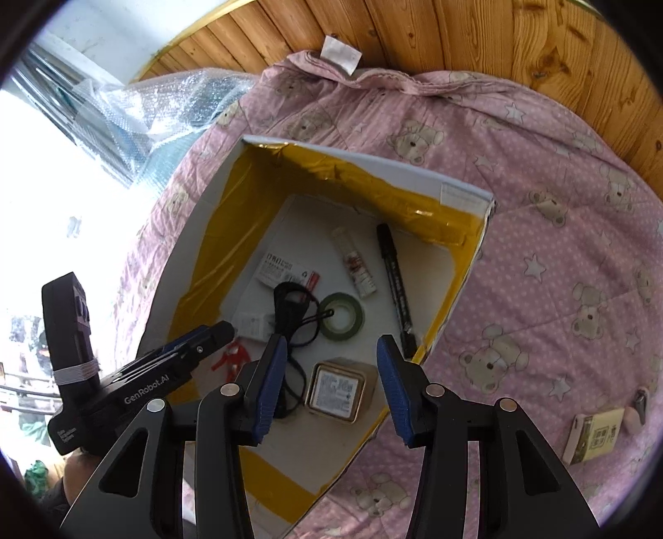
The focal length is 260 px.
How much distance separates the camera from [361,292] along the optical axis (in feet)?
0.82

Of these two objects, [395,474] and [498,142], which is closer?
[395,474]

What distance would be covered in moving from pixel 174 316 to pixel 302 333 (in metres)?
0.14

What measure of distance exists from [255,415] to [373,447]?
0.671ft

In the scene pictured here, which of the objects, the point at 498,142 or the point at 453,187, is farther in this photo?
the point at 498,142

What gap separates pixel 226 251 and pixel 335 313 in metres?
0.13

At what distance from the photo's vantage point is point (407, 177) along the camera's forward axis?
15.2cm

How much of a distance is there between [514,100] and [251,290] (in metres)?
0.40

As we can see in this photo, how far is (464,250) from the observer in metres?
0.20

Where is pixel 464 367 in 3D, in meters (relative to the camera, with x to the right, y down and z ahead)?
(0.127, 0.086, 0.203)

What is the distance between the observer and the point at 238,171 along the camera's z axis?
0.740 feet

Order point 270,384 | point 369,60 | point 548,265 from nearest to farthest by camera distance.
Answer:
point 270,384 < point 548,265 < point 369,60

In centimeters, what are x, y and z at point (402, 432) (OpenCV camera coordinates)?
(2.4, 5.2, 7.0)

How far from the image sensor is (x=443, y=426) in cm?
5.9

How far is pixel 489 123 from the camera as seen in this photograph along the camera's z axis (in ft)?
0.73

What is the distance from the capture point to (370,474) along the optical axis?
0.667 feet

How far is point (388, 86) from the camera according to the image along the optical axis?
28.6 cm

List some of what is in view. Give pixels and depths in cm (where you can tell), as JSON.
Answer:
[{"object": "white cardboard box", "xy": [414, 174], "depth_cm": 14.4}, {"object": "green tape roll", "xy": [343, 317], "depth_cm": 25.0}, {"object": "square tin", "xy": [335, 392], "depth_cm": 19.3}, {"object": "black marker", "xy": [395, 285], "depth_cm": 23.5}, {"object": "cream packet", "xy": [595, 435]}, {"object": "nail clipper", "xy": [640, 400]}]
